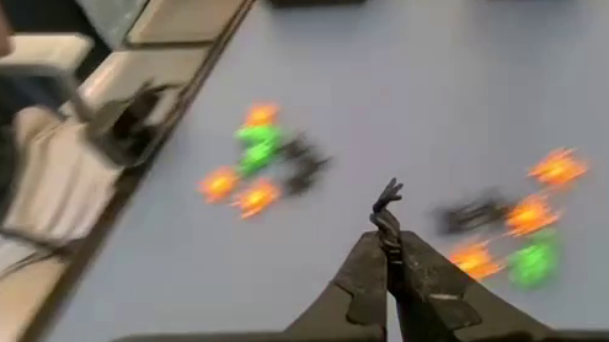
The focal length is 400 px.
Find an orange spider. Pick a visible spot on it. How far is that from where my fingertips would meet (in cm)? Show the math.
Where the fingertips would meet: at (388, 257), depth: about 10.9 cm
Orange spider: at (560, 169), depth: about 27.7 cm
Forward = object depth - fingertip depth = 27.7 - 10.9 = 16.8 cm
Right of the fingertips: about 13.6 cm
Down from the fingertips: about -3.2 cm
Distance = sqrt(forward^2 + right^2 + down^2) = sqrt(16.8^2 + 13.6^2 + (-3.2)^2) = 21.9 cm
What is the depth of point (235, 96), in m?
0.396
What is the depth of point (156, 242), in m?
0.307
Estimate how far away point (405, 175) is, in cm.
30.0
